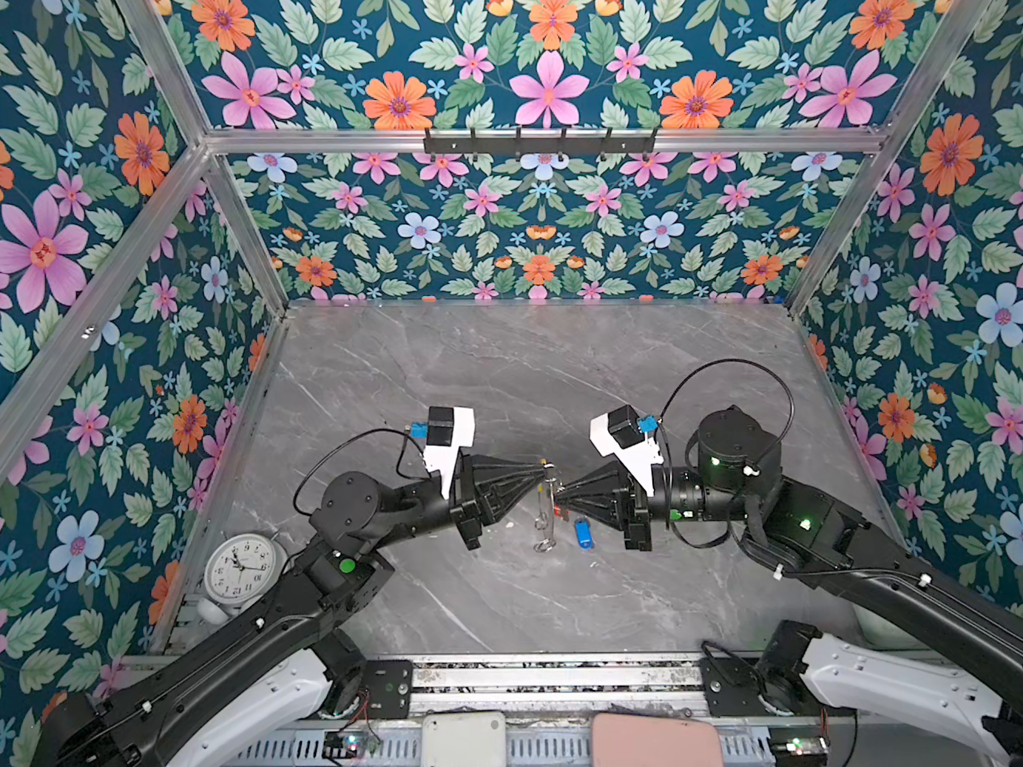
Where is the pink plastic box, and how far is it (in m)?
(614, 737), 0.702 m
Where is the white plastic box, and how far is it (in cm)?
(445, 737), 70.5 cm
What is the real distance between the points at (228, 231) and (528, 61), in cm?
66.1
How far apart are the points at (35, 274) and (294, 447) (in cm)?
47.9
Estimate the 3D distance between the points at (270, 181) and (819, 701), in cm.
117.1
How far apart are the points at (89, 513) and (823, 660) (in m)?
0.95
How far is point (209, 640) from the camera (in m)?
0.48
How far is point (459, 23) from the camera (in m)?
0.81
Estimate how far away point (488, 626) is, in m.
0.81
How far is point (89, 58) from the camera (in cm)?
72.6
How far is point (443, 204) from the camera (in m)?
1.07
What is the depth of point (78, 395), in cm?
71.4
